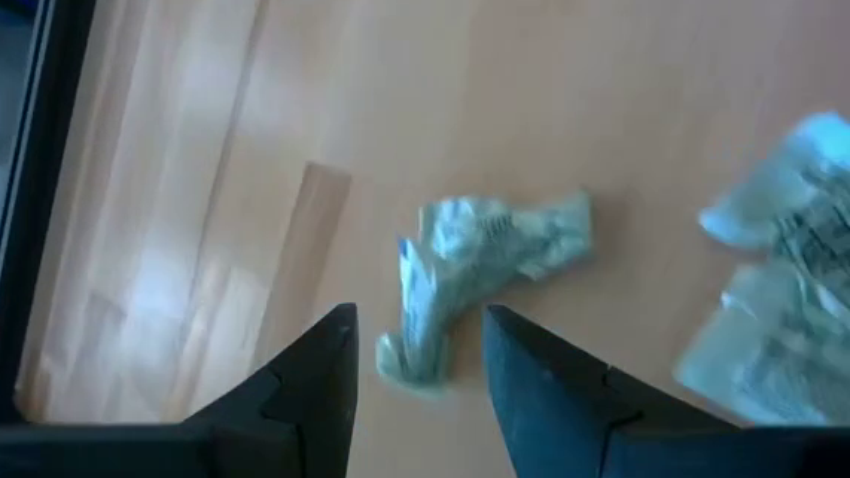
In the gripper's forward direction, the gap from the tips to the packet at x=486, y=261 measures 0.036 meters.
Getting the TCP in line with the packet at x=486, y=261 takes 0.022 meters right and 0.001 meters up.
